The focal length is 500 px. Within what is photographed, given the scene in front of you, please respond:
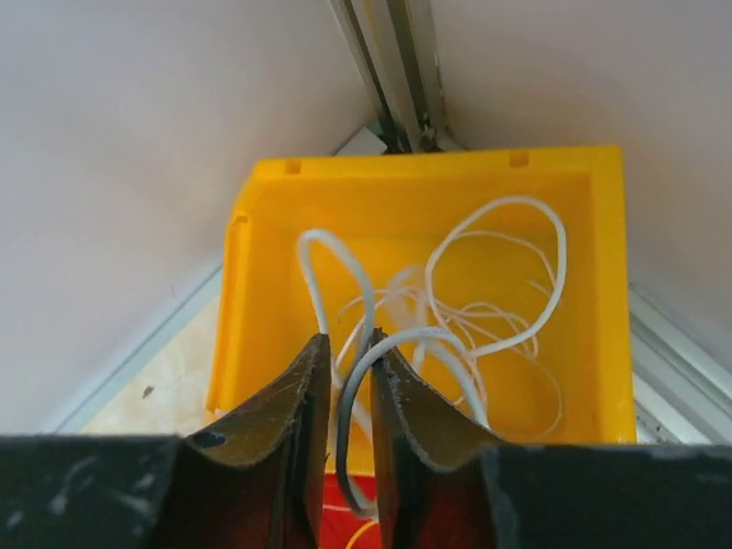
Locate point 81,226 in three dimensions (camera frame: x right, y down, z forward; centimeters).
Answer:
(-11.9, -2.0, 20.7)

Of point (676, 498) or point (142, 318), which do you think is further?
point (142, 318)

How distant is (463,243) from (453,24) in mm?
100

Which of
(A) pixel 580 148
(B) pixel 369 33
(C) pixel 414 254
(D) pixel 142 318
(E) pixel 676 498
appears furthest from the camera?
(D) pixel 142 318

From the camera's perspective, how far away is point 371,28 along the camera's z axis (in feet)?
0.684

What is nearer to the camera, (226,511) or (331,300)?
(226,511)

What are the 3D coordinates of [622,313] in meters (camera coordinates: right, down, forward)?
(0.084, 0.013, 0.163)

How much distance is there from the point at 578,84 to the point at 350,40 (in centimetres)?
11.2

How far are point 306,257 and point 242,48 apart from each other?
10.9cm

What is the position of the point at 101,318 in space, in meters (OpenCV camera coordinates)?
(-0.139, 0.023, 0.258)

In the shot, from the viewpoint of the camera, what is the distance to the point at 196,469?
3.3 cm

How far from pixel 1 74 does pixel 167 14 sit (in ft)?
0.177

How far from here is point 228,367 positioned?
8.83 inches

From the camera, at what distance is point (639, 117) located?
163mm

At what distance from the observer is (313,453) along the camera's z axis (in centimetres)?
8.0

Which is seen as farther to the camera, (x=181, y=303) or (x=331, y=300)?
(x=181, y=303)

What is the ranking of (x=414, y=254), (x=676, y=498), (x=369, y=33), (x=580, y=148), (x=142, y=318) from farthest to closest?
(x=142, y=318)
(x=414, y=254)
(x=369, y=33)
(x=580, y=148)
(x=676, y=498)

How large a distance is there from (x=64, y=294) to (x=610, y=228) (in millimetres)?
232

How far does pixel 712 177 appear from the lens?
0.516 ft

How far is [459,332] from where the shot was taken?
243 millimetres

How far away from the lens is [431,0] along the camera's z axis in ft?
0.676

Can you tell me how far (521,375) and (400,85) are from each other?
6.03 inches

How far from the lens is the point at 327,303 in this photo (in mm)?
264
